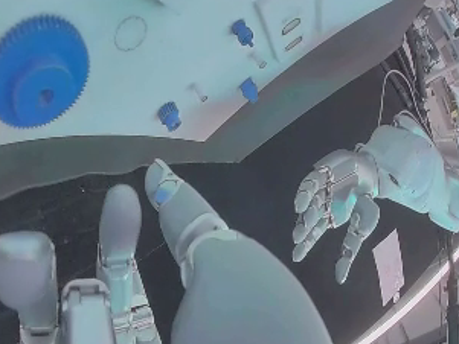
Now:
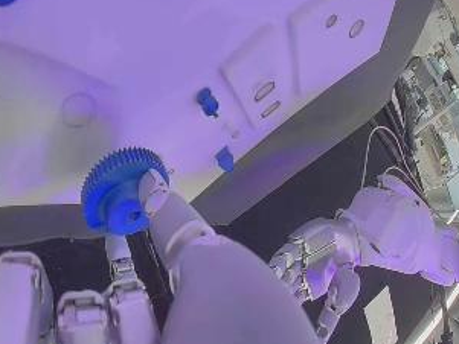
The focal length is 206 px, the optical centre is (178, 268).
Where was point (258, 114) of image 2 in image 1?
[282, 47]
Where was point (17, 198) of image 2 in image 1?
[58, 128]
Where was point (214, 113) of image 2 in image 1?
[249, 42]
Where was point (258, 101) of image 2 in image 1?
[284, 34]
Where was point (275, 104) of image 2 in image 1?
[298, 38]
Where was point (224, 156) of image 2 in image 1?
[249, 86]
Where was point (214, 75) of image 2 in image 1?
[249, 8]
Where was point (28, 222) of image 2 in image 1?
[63, 157]
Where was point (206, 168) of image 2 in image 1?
[232, 96]
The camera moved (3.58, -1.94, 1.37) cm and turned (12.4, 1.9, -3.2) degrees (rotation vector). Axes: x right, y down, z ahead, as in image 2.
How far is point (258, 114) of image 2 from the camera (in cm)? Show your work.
Match in image 1: (282, 47)
Lens distortion: too large to triangulate
Depth by eye ≈ 19.6 cm
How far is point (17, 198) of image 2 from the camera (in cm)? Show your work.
Match in image 1: (58, 128)
Lens distortion: too large to triangulate
Depth by eye ≈ 13.8 cm
